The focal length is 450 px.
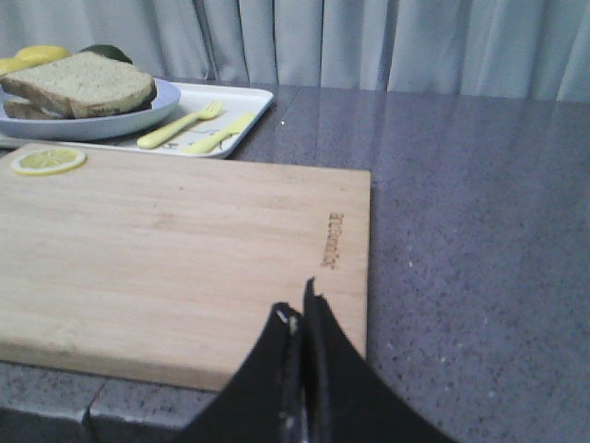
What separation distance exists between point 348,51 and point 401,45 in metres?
0.08

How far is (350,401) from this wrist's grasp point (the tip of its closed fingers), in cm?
4.6

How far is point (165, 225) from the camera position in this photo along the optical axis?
31.5cm

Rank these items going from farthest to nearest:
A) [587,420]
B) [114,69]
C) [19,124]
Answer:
[114,69]
[19,124]
[587,420]

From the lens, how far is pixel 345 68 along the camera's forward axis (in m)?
0.73

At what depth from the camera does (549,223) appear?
0.36 m

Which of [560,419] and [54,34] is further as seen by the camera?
[54,34]

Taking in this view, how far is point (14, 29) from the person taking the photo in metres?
0.80

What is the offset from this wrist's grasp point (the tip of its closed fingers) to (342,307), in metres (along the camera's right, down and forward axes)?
(0.024, 0.020, 0.127)

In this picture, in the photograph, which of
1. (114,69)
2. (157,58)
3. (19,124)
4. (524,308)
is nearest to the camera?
(524,308)

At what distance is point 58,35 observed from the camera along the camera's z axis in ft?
2.59

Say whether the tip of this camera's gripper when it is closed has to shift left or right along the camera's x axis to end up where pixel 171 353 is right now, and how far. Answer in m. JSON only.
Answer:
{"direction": "left", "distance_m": 0.060}

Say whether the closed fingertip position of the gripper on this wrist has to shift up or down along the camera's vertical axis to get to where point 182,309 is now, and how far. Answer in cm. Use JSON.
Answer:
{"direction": "down", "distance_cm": 2.0}

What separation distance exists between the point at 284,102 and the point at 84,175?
0.34 metres

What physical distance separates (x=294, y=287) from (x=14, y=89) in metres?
0.41

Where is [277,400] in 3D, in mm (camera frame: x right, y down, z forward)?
(-2, 30, 72)

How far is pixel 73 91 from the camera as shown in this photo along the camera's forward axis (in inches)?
18.26

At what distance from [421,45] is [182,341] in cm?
62.0

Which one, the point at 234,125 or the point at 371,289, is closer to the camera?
the point at 371,289

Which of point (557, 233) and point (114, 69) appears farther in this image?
point (114, 69)

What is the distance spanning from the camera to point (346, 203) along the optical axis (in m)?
0.35

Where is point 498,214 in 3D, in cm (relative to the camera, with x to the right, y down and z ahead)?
(16.9, 0.3, 37.4)

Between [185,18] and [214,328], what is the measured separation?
623mm

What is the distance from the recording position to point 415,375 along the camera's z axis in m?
0.23

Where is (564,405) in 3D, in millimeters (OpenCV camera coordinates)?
(126, 90, 212)

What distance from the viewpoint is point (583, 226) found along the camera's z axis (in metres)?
0.36
